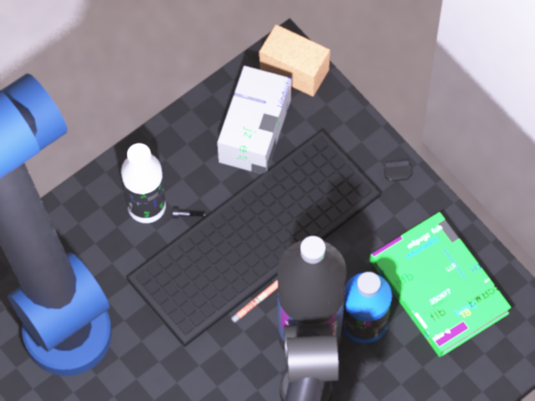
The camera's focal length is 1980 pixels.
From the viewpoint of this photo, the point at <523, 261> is 3.75 m away.
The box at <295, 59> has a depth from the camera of 2.84 m.
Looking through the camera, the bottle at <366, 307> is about 2.63 m away.
